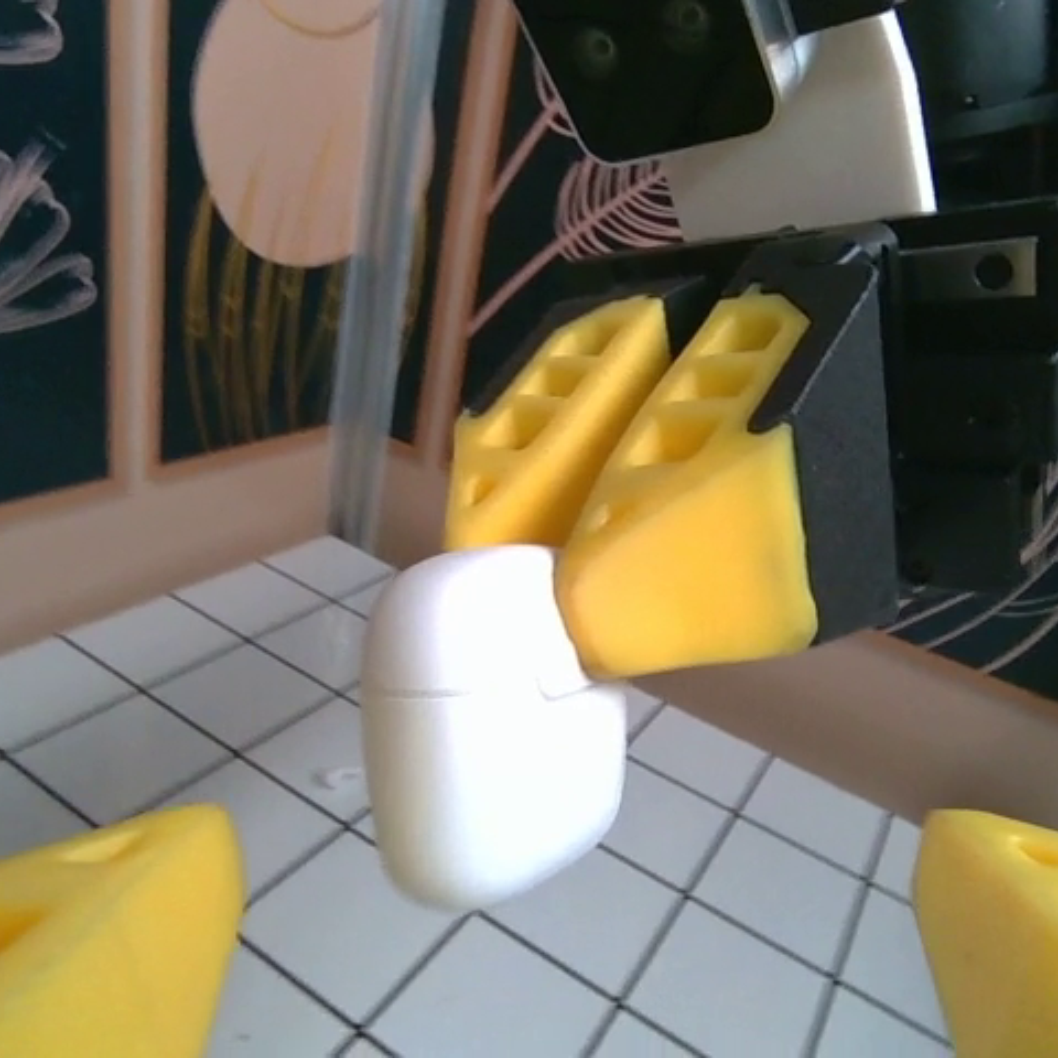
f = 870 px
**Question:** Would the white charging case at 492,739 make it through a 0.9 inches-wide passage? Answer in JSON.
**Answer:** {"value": false}

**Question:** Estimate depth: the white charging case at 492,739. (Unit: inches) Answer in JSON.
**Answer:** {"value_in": 4.1}

